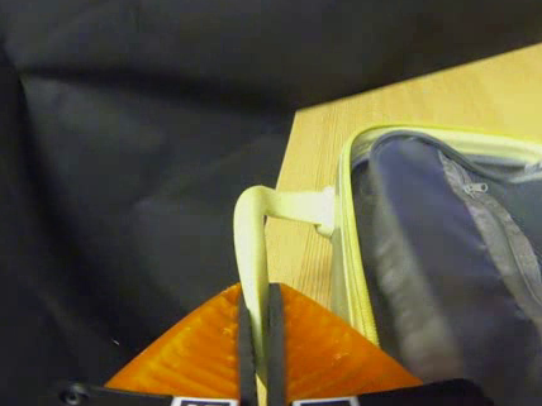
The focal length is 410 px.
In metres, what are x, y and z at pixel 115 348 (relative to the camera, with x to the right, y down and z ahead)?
(-0.309, 0.360, 0.755)

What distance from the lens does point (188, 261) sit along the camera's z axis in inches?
33.49

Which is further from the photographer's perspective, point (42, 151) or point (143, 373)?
point (42, 151)

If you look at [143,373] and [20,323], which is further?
[20,323]

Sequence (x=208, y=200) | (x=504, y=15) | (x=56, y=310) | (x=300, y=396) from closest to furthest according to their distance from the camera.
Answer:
(x=300, y=396) → (x=504, y=15) → (x=56, y=310) → (x=208, y=200)

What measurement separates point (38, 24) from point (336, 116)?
0.567 m

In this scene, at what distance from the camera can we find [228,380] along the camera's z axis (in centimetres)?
9.7

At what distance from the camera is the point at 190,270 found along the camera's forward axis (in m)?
0.860

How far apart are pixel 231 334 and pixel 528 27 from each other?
68.9 centimetres

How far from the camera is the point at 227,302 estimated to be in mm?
138

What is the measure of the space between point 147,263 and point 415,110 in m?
0.623

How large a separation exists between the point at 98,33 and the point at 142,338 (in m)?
0.714

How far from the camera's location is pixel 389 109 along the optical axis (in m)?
0.620

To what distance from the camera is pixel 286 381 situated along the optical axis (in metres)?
0.097

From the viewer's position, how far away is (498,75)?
21.89 inches

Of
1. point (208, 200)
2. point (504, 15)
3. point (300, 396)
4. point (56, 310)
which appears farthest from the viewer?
point (208, 200)

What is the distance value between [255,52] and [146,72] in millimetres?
199

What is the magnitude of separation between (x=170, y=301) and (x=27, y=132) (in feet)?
1.661

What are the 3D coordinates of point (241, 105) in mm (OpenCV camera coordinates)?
(-54, -200, 714)

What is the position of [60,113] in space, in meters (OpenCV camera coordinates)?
(-0.390, -0.171, 0.659)

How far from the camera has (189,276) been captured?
0.866 meters

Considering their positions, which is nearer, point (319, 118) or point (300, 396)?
point (300, 396)

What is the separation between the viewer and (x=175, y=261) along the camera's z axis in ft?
2.770
